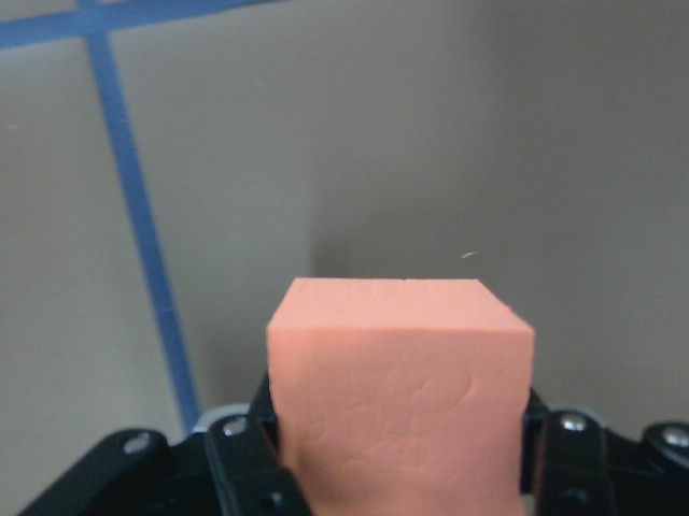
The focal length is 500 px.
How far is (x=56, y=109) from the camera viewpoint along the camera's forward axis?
0.198 metres

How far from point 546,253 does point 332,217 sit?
8.8 cm

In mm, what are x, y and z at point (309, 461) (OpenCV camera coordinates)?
(-8, 37, 90)

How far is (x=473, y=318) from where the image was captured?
11.8 centimetres

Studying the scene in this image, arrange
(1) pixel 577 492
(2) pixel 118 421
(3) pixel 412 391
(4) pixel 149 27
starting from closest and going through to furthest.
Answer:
1. (1) pixel 577 492
2. (3) pixel 412 391
3. (4) pixel 149 27
4. (2) pixel 118 421

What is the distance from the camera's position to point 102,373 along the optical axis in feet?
0.697

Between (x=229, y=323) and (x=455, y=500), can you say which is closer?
(x=455, y=500)

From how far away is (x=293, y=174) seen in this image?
200 mm

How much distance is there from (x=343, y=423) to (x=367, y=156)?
11.6 cm

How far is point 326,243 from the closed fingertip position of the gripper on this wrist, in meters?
0.066

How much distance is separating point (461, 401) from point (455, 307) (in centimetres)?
2.5

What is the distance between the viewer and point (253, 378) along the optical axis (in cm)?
21.2

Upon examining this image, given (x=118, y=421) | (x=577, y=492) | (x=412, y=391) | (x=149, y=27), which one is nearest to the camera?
(x=577, y=492)

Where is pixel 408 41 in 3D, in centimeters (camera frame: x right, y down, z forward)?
(2.1, -8.3, 19.3)

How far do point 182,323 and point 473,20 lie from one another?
0.547 ft

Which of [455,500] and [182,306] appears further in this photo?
[182,306]

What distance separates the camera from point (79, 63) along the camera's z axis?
0.196 metres

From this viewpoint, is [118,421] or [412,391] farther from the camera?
[118,421]

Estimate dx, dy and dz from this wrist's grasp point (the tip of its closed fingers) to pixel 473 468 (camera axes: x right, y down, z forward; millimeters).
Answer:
(16, 9, -46)

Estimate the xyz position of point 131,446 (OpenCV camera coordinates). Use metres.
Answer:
(-0.045, 0.039, 0.102)

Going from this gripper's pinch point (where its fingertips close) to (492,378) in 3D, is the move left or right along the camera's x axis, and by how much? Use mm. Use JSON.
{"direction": "right", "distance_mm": 19}

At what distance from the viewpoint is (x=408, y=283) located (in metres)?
0.153

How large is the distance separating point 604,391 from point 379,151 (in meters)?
0.138

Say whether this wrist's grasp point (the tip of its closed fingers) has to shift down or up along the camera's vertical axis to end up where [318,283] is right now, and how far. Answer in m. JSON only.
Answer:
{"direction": "up", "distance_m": 0.030}

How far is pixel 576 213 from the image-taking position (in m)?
0.201

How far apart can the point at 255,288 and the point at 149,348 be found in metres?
0.052

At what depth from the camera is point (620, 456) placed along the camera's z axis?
98 millimetres
